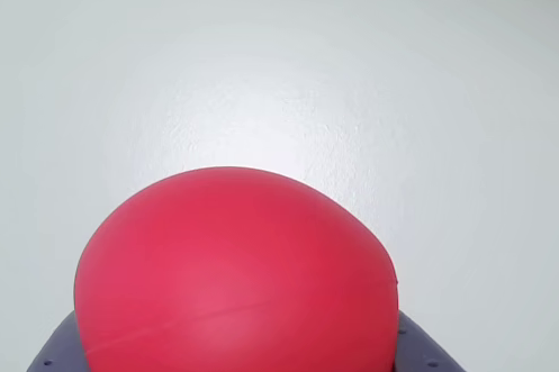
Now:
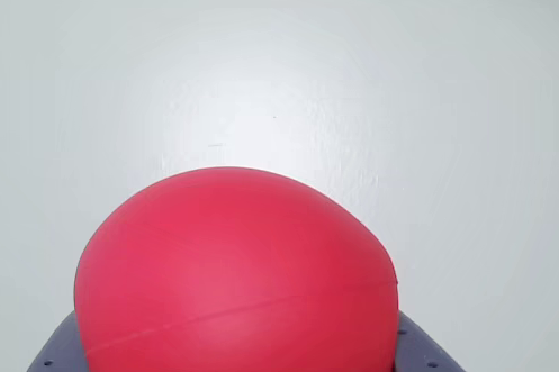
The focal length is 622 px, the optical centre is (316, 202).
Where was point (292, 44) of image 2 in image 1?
[295, 120]
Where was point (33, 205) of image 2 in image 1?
[8, 303]
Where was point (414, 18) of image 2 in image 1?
[437, 86]
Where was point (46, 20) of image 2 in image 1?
[13, 83]
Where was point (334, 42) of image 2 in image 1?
[344, 117]
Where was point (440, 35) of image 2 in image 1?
[466, 107]
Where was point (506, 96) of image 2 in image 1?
[539, 179]
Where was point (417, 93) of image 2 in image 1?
[440, 180]
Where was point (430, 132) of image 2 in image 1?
[453, 227]
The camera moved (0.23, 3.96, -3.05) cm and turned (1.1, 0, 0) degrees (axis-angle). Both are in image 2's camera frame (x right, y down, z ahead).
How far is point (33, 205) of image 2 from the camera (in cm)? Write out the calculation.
In image 1: (8, 303)
Lens distortion: too large to triangulate
Estimated depth ≈ 22.7 cm
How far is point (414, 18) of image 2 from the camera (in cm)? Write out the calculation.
In image 1: (437, 86)
Lens distortion: too large to triangulate
Estimated depth ≈ 24.8 cm
